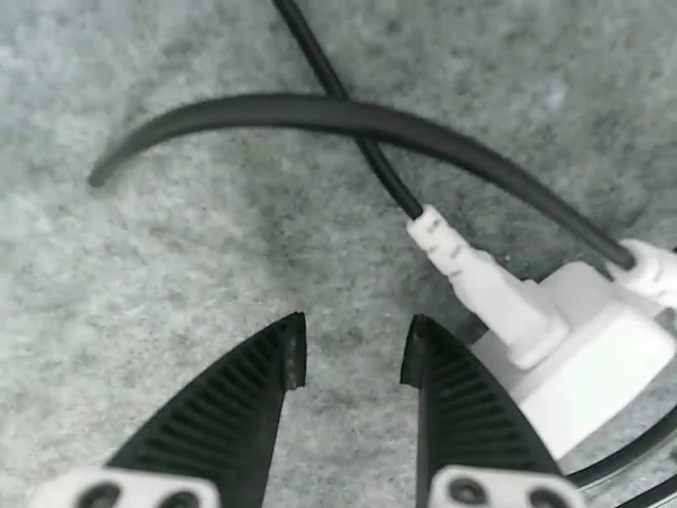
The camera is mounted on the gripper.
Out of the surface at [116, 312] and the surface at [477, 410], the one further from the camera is the surface at [116, 312].
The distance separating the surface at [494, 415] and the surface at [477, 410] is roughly 0.003 m.
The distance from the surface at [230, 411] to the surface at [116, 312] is 0.059 m.
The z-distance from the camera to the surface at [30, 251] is 0.124 m.
